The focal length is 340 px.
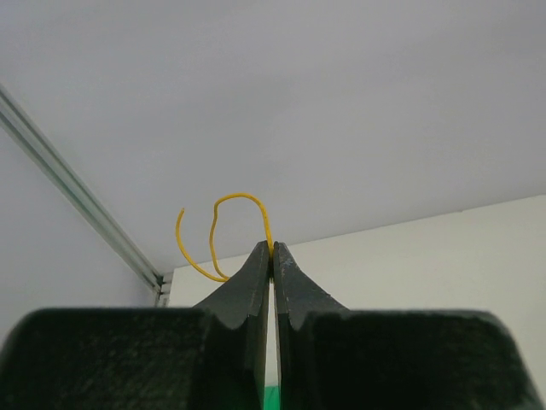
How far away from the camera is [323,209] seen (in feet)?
2.383

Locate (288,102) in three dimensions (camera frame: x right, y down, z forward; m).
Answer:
(0.022, -0.177, 0.547)

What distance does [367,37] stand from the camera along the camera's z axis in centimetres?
48.3

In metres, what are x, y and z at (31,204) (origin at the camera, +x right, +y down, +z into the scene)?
(-0.392, -0.009, 0.534)

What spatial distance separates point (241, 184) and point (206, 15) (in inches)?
11.88

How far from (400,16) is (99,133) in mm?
503

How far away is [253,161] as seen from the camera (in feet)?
2.050

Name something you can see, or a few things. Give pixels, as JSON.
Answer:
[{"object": "thin yellow wire", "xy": [241, 195]}]

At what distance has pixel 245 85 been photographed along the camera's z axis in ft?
1.712

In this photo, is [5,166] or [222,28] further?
[5,166]

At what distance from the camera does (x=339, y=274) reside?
718mm

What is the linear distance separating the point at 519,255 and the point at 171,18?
73.9 centimetres

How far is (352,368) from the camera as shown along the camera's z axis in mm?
30

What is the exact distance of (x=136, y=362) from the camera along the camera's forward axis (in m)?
0.030

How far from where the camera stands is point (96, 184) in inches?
24.92

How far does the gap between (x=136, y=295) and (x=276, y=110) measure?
532mm

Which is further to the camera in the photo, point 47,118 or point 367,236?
point 367,236

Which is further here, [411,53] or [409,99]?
[409,99]
